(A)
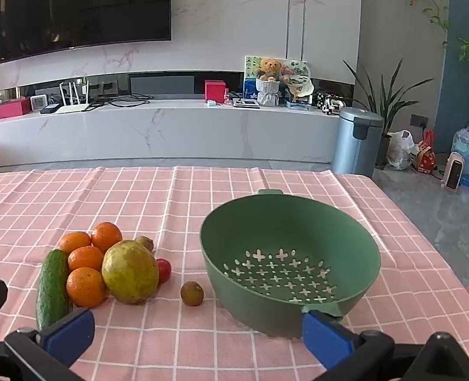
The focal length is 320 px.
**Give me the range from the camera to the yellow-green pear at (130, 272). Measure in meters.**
about 0.30 metres

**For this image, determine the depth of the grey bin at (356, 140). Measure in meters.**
about 1.52 metres

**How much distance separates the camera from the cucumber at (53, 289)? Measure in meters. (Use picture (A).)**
about 0.29 metres

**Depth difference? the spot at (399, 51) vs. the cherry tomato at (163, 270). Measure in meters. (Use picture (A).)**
about 1.52 metres

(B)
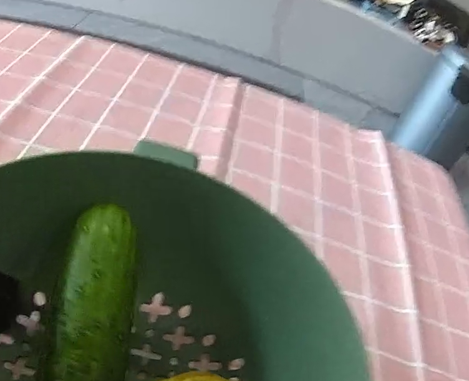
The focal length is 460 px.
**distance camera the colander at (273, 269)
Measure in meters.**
about 0.21 metres

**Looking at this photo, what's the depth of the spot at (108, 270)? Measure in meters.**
about 0.19 metres

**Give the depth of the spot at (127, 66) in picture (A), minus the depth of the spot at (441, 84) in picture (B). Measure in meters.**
0.52 metres

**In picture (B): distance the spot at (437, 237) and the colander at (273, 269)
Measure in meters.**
about 0.26 metres

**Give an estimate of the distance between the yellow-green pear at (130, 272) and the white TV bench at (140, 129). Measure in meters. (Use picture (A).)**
about 1.56 metres

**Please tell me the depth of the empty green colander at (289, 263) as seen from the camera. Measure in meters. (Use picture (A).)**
about 0.41 metres

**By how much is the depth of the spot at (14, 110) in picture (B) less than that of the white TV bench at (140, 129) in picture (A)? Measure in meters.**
1.40 metres

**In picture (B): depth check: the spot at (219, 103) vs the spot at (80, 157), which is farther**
the spot at (219, 103)

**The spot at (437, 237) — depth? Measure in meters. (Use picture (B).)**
about 0.41 metres

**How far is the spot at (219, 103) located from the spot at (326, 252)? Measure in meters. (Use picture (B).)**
about 0.19 metres

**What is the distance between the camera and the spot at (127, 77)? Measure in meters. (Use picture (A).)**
about 1.86 metres

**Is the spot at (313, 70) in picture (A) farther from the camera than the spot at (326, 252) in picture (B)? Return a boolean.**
true

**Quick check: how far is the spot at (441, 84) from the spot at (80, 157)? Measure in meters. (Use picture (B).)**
about 1.32 metres

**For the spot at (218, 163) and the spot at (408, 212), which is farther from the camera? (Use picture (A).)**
the spot at (218, 163)

